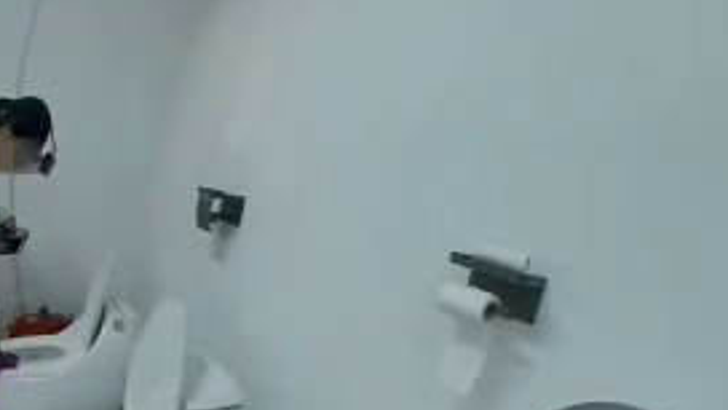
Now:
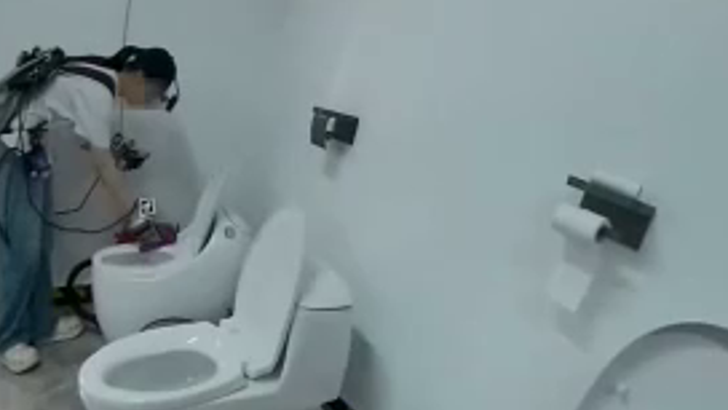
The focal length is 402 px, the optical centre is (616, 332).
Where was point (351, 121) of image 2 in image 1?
[237, 201]
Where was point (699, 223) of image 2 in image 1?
[593, 292]
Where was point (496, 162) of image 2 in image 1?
[382, 241]
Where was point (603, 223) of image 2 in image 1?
[491, 300]
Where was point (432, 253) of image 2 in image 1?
[323, 341]
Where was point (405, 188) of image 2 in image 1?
[293, 273]
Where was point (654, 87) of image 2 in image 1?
[536, 154]
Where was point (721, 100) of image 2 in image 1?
[604, 162]
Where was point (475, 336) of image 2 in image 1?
out of view
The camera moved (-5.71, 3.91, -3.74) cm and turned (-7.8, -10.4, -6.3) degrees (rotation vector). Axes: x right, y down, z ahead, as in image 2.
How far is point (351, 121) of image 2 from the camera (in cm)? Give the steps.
In image 1: (237, 201)
Lens distortion: too large to triangulate
Depth by eye ≈ 113.4 cm
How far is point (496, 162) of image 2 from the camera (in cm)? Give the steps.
In image 1: (382, 241)
Lens distortion: too large to triangulate
Depth by eye ≈ 93.5 cm
